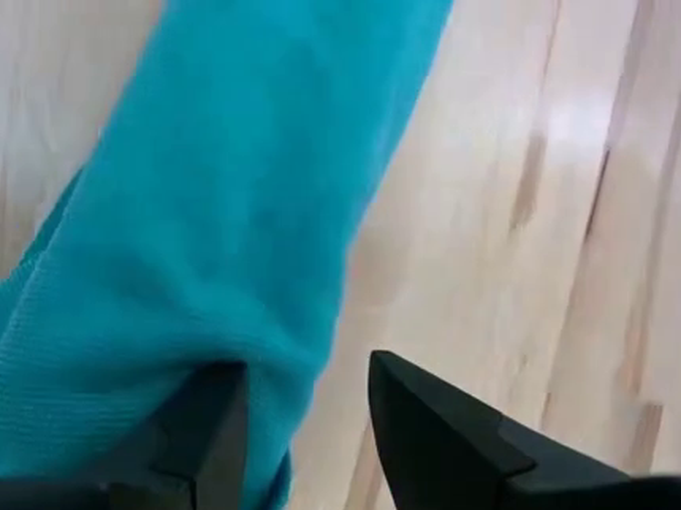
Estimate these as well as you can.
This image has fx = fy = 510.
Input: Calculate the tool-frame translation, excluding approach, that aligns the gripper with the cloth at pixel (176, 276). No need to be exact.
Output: Left by 30 millimeters; up by 21 millimeters
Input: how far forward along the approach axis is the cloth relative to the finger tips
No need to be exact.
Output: About 8 millimeters
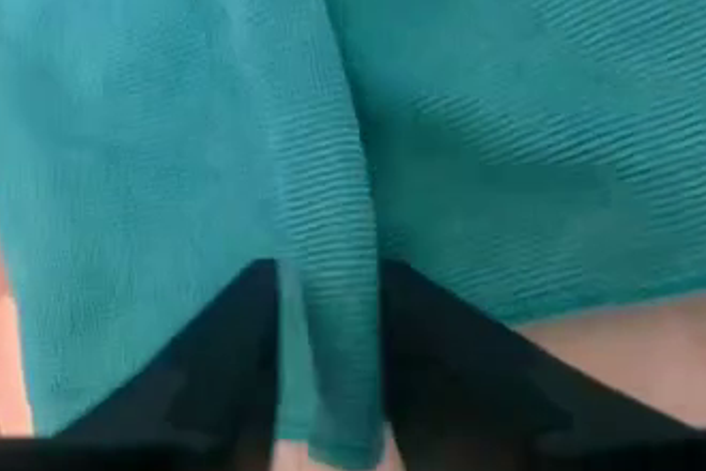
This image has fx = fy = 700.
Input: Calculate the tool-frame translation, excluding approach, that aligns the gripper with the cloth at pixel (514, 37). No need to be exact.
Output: Right by 26 millimeters; up by 39 millimeters
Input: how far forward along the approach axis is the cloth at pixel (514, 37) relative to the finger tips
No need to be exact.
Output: About 9 millimeters
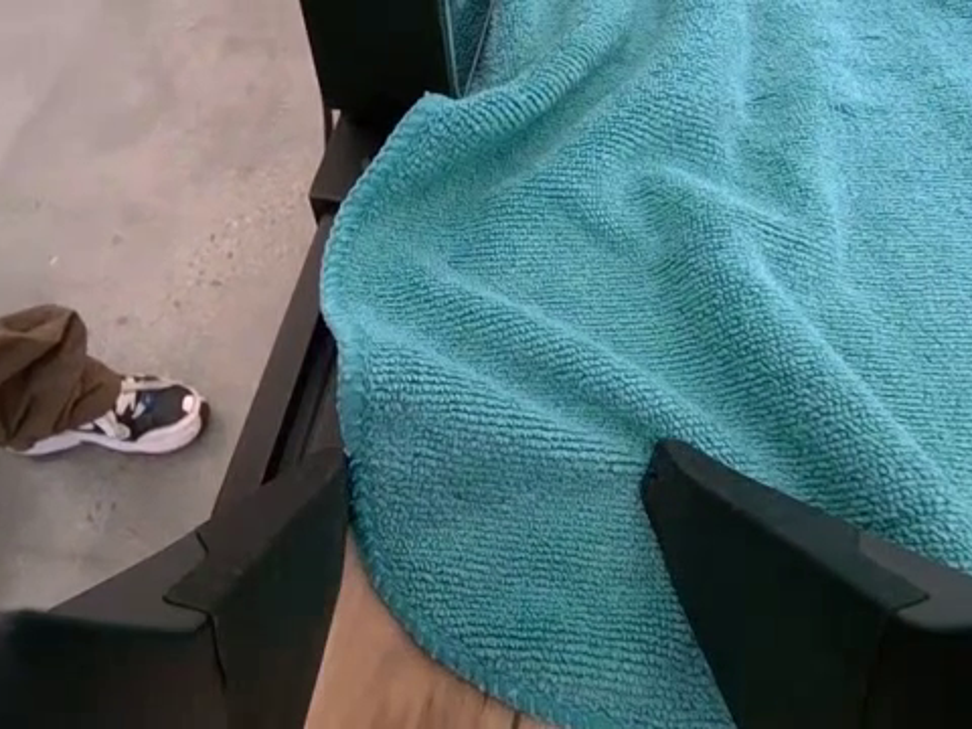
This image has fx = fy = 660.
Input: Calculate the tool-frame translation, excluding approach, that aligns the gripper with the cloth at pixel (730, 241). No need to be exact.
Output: Right by 44 millimeters; up by 34 millimeters
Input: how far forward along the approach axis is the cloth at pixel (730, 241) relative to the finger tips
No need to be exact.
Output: About 33 millimeters
